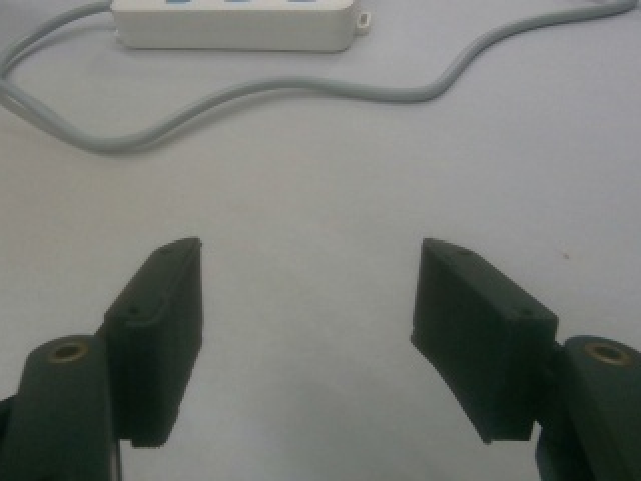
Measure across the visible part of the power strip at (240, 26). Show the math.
True span ≈ 17.3 cm
Edges: (117, 26), (369, 26)
Span in pixels = 369 − 117 = 252 px
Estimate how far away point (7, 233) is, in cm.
21.6
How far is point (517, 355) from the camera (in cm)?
6.8
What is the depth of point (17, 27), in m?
0.358
